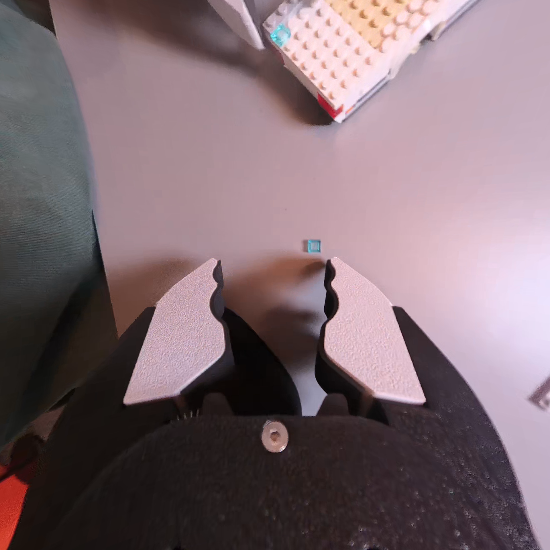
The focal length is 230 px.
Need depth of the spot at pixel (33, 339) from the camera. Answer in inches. Approximately 5.8 in.
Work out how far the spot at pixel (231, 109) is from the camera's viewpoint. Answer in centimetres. About 16.2 cm from the camera.
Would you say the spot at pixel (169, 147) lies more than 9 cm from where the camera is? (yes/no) Yes.
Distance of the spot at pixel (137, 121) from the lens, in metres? Around 0.179 m.
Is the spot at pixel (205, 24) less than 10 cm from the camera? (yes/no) No.
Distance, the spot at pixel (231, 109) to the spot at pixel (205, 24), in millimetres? roughly 67 mm
